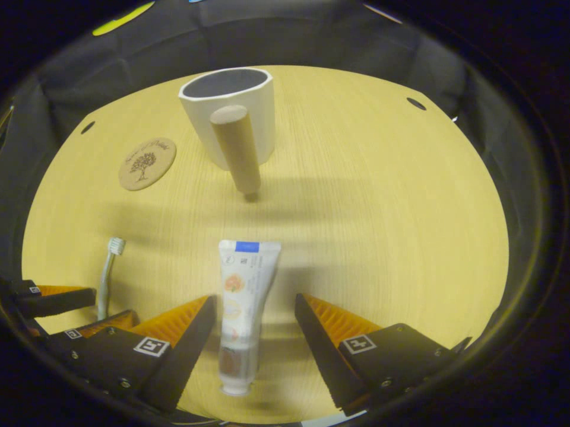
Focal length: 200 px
Input: How far off is the spot at pixel (x=227, y=206) from whoever took this picture, in m?
Output: 0.149 m
Input: camera distance: the white toothpaste tube at (x=243, y=309) less than the round cork coaster at (x=146, y=163)? Return a boolean.
Output: True
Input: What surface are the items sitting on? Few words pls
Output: a light wood-look tabletop
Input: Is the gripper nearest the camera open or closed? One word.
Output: Open
Input: Estimate the distance from the camera to the spot at pixel (x=260, y=124). [m]
Output: 0.127 m
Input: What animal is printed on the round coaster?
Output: It's not an animal, the coaster has a tree printed on it.
Input: Depth check: which is nearer the camera, the toothbrush at (x=105, y=286) or the spot at pixel (x=164, y=340)?
Output: The spot at pixel (x=164, y=340)
